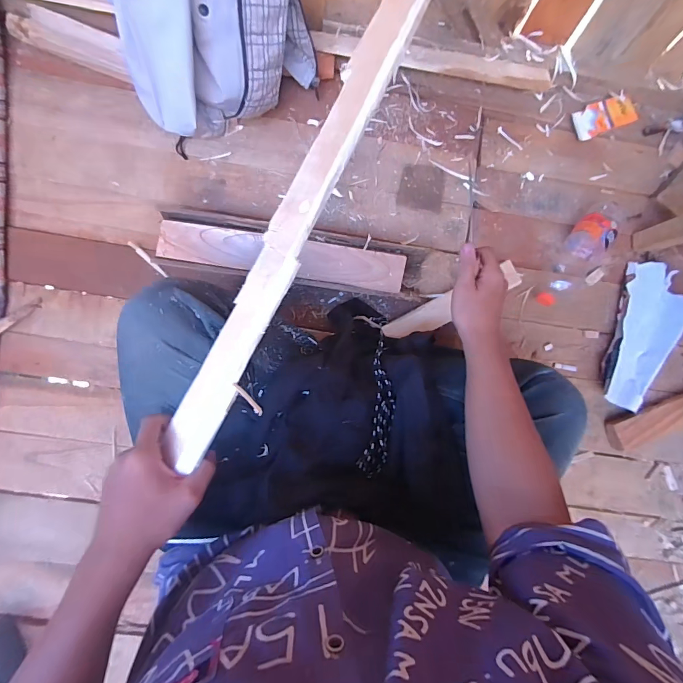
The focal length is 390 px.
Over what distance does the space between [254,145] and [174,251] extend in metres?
0.234

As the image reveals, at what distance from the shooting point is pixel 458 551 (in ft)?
1.511

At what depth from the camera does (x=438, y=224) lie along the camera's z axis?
69.5 cm

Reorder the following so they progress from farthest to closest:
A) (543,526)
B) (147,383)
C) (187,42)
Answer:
1. (187,42)
2. (147,383)
3. (543,526)

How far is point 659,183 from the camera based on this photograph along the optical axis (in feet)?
2.358

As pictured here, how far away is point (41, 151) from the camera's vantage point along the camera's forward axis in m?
0.643

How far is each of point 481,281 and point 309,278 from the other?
267mm

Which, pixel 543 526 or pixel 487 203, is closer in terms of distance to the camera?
pixel 543 526

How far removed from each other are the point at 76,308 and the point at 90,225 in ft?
0.460

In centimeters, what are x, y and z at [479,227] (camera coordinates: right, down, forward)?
(24.8, -20.5, 69.8)

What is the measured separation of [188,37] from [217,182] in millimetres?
200

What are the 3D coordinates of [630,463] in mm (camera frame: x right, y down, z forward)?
(512, 216, 689)

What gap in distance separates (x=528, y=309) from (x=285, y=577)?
58.4cm

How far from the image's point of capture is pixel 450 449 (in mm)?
481

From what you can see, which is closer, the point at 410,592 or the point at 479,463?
the point at 410,592

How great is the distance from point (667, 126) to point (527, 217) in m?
0.334

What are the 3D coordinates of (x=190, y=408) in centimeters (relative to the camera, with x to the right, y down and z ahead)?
(-15.1, 6.7, 38.8)

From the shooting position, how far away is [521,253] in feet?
2.294

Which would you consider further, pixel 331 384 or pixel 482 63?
pixel 482 63

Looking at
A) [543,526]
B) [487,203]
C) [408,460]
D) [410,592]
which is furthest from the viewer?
[487,203]

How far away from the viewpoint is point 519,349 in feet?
2.269

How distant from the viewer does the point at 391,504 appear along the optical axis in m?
0.459

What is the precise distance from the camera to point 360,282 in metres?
0.620
